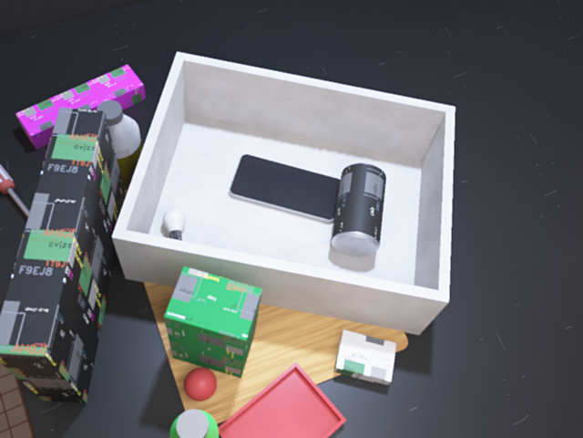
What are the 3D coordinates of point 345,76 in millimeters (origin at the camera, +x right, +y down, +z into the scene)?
(92, -242, 1024)

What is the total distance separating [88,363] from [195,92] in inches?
16.35

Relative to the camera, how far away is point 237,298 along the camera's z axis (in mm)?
645

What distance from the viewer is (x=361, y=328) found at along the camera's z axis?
80.5cm

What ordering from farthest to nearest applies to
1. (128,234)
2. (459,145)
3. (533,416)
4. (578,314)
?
(459,145), (578,314), (533,416), (128,234)

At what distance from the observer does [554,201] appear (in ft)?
3.095

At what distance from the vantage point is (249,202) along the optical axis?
34.66 inches

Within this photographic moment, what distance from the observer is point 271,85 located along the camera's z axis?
86.1cm

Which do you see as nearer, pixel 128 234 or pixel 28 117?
pixel 128 234

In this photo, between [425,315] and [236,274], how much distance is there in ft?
0.788

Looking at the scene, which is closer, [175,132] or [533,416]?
[533,416]

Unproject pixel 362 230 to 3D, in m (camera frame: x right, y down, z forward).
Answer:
(0.094, 0.015, 0.801)

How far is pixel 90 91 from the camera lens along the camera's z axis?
90.7 centimetres

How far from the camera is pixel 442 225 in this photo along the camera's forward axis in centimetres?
75.8

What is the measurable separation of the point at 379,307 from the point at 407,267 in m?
0.122

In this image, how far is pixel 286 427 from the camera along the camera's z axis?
72.9 cm

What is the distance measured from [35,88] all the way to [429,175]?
620 millimetres
